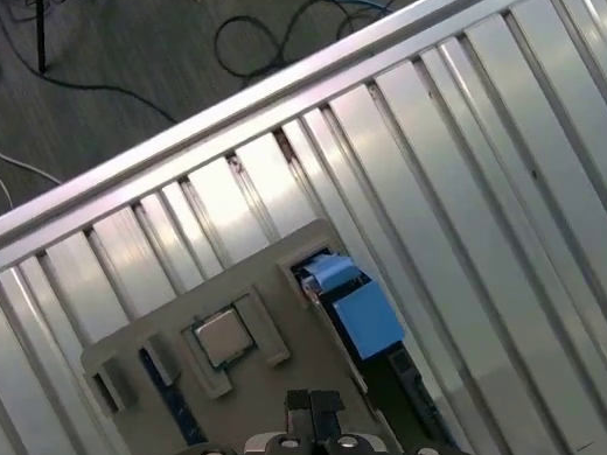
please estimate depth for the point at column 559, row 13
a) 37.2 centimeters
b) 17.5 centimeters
a
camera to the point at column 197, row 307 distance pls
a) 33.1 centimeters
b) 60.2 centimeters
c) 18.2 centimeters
a
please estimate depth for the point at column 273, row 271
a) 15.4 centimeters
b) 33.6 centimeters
b
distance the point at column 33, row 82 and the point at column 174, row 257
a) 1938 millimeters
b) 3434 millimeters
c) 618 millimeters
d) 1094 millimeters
d
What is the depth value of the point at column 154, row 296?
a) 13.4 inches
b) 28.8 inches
a
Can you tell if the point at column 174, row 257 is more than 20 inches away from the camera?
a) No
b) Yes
a
